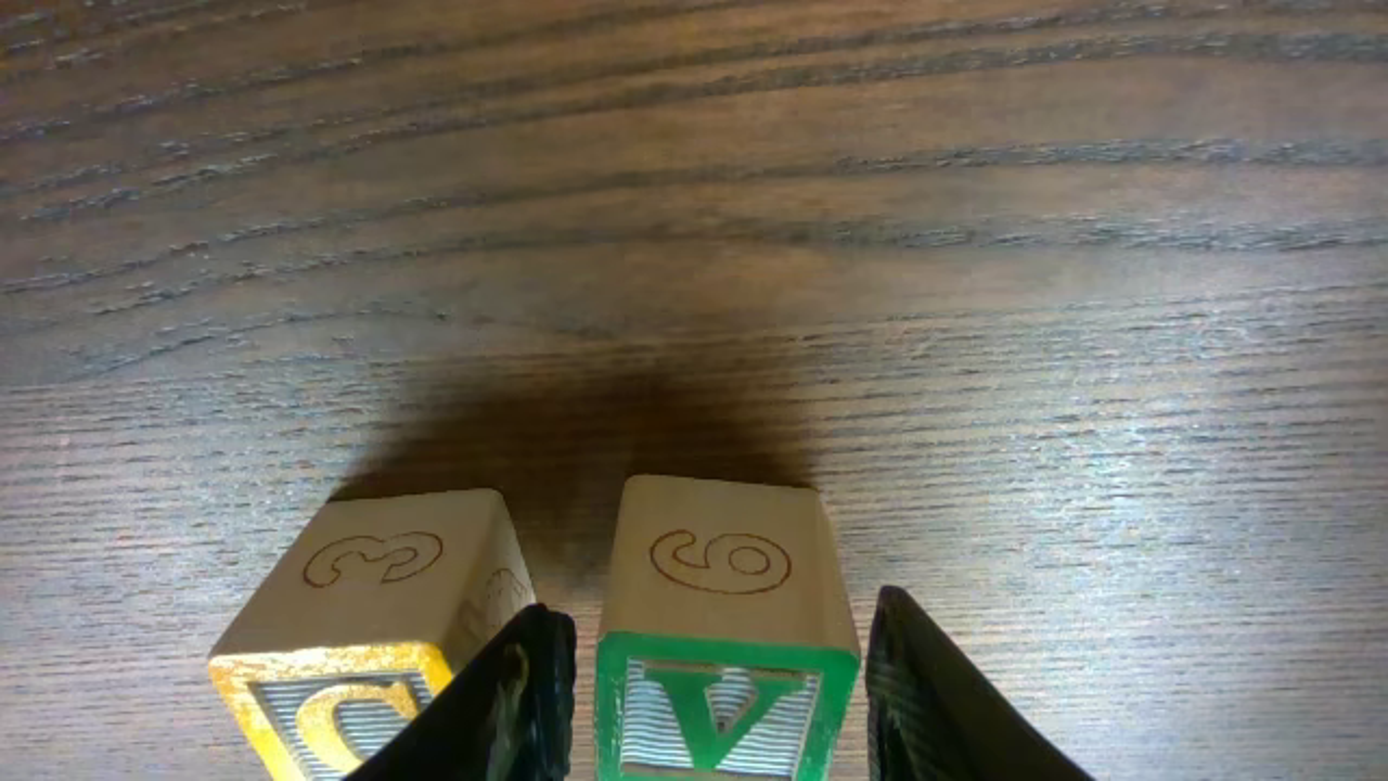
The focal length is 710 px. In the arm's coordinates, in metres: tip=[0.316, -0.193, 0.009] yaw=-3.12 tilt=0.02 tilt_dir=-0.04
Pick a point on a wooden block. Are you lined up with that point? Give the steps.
Wooden block: pixel (725, 636)
Where the gripper would land: (688, 642)
Error right in the picture ≈ 0.004 m
Error up in the picture ≈ 0.013 m
Picture right, in the arm's axes = (cos(yaw), sin(yaw)) = (cos(-3.12), sin(-3.12)) = (-1.000, -0.022)
Picture up, in the arm's axes = (-sin(yaw), cos(yaw)) = (0.022, -1.000)
Move = error right · picture right + error up · picture up = 0.004 · (-1.000, -0.022) + 0.013 · (0.022, -1.000) = (-0.004, -0.013) m
New position = tip + move = (0.316, -0.193) + (-0.004, -0.013) = (0.312, -0.206) m
Length of the move = √((-0.004)² + (-0.013)²) = 0.014 m
Lined up (within 0.02 m)? 0.014 < 0.02, so yes
